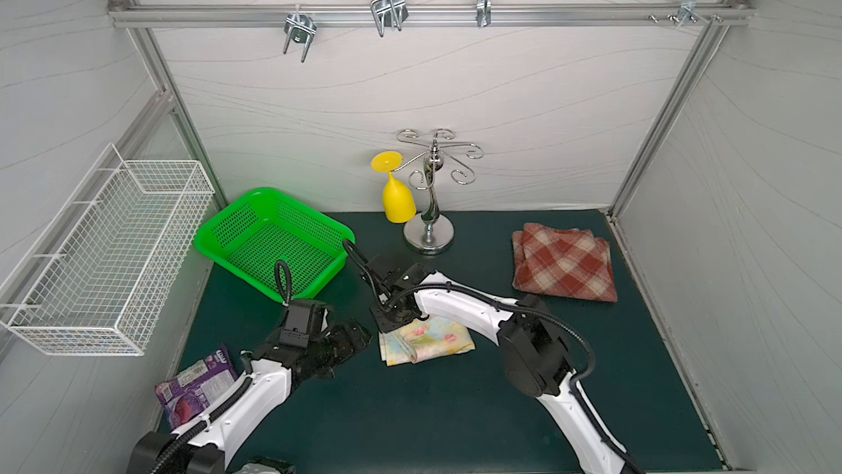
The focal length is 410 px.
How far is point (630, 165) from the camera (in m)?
1.159
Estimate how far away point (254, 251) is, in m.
1.137
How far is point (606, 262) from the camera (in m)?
1.094
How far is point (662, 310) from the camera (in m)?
1.081
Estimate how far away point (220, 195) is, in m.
1.195
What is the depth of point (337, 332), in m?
0.791
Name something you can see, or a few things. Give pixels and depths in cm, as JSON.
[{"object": "white wire basket", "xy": [133, 227], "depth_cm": 76.9}]
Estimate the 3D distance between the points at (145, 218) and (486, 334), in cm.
67.0
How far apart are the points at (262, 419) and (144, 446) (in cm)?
15.6
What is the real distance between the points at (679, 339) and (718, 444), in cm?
24.1
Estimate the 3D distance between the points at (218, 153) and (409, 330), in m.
0.697
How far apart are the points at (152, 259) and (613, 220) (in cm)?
121.9
